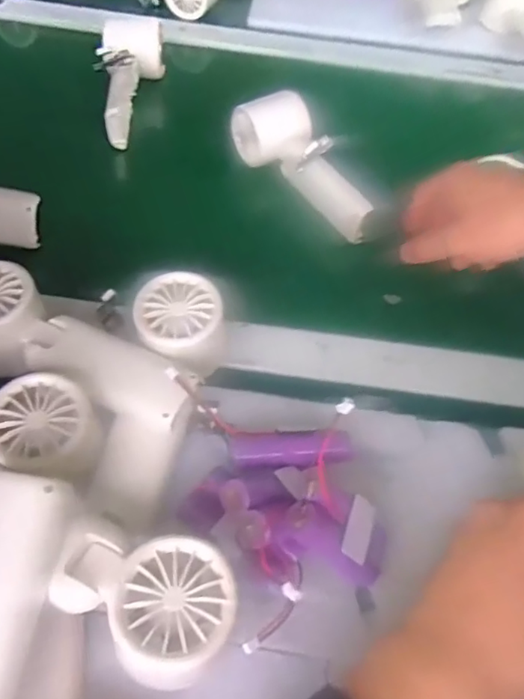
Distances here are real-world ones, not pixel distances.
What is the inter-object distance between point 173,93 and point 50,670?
2.582 ft

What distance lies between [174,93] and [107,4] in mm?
167

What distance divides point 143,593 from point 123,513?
66 mm

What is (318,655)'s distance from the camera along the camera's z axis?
0.907ft

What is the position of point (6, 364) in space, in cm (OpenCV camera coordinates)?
(-15.8, 0.9, 34.6)

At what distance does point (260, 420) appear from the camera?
1.146 ft

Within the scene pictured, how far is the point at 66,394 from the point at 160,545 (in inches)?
4.03

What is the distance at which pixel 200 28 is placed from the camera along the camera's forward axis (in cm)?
65.9

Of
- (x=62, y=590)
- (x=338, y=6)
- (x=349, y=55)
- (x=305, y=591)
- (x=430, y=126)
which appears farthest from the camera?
(x=430, y=126)

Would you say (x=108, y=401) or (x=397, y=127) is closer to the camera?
(x=108, y=401)

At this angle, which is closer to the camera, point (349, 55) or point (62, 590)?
point (62, 590)

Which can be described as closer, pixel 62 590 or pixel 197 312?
pixel 62 590

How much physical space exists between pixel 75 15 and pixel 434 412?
0.638m

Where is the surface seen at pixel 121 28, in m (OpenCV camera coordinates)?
(-0.140, -0.320, 0.557)

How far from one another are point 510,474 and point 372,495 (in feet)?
0.288

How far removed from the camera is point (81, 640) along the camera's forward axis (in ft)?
0.870

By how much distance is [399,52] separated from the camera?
62.8 centimetres

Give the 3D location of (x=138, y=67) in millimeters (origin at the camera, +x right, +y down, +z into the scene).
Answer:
(-124, -283, 561)

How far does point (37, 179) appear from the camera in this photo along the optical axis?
2.562 ft

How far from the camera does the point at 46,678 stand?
0.250 m

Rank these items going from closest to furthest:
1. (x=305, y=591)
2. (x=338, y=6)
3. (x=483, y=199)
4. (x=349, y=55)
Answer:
1. (x=305, y=591)
2. (x=483, y=199)
3. (x=349, y=55)
4. (x=338, y=6)

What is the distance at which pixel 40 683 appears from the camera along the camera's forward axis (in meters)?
0.248

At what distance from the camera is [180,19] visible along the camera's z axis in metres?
0.673
